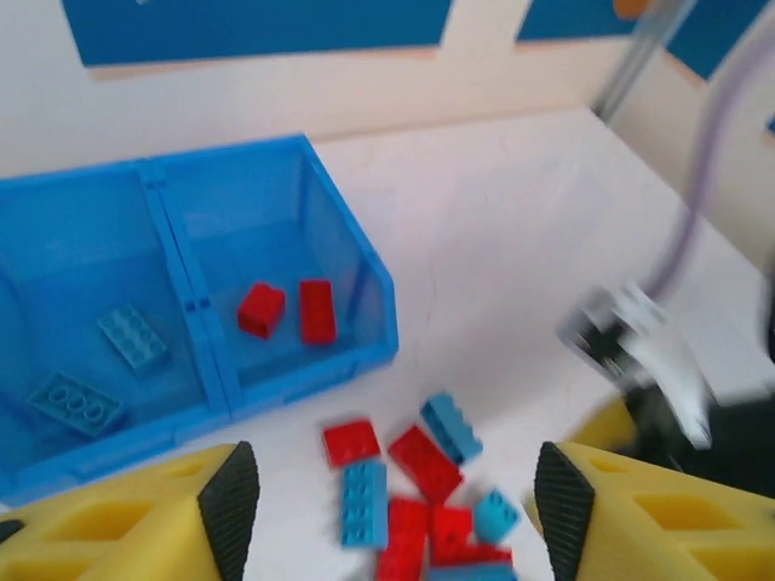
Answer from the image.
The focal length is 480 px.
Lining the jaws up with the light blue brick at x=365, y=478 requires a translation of 2cm to the left and 23cm down.
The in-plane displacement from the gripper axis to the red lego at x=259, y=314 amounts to 12cm to the left and 14cm down.
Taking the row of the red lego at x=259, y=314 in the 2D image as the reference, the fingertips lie below it.
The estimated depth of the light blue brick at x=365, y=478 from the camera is 38cm.
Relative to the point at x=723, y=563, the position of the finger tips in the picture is higher.
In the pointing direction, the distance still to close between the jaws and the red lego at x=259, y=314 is 32cm.
